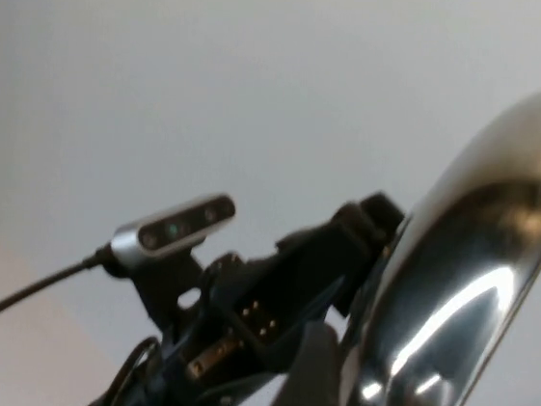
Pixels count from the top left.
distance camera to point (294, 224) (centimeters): 66.7
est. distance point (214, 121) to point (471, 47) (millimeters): 293
